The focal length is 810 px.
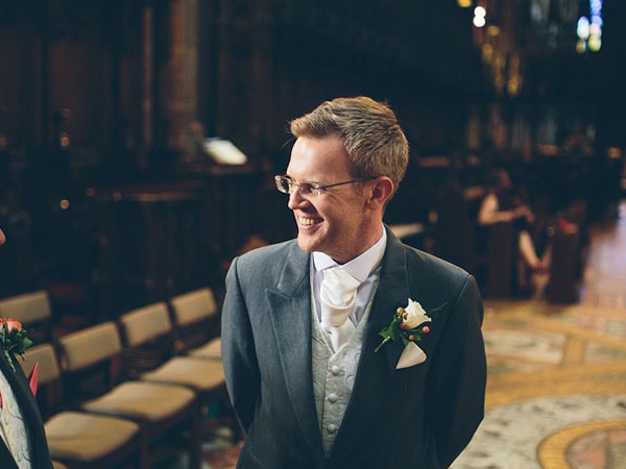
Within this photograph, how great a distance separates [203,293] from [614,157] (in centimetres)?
2341

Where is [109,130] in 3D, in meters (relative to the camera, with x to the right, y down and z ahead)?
(-2.47, -1.25, 9.83)

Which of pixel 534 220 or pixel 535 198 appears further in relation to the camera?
pixel 535 198

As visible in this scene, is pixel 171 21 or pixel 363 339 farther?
pixel 171 21

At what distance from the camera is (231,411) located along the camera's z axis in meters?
4.97

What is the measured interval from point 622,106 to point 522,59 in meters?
3.83

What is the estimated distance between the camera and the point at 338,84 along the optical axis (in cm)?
1517

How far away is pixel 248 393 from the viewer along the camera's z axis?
6.19ft

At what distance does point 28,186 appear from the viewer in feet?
22.1

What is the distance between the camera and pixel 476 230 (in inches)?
401

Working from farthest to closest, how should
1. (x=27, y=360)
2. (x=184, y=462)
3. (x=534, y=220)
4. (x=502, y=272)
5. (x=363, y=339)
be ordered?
(x=534, y=220), (x=502, y=272), (x=184, y=462), (x=27, y=360), (x=363, y=339)

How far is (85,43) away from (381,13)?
27.9 feet

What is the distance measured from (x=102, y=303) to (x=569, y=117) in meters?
21.7

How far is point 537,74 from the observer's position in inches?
956

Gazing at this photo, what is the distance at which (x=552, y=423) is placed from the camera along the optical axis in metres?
5.27

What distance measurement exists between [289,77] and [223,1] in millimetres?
1898

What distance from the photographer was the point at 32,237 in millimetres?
6189

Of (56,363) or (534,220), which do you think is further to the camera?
(534,220)

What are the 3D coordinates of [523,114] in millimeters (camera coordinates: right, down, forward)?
(6542, -3746, 25181)

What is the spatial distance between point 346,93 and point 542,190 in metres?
7.62

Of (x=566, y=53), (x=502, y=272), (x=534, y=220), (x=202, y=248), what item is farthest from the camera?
(x=566, y=53)

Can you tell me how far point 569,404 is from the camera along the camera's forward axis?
223 inches

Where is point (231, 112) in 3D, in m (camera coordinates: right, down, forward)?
(-1.24, -1.85, 12.29)
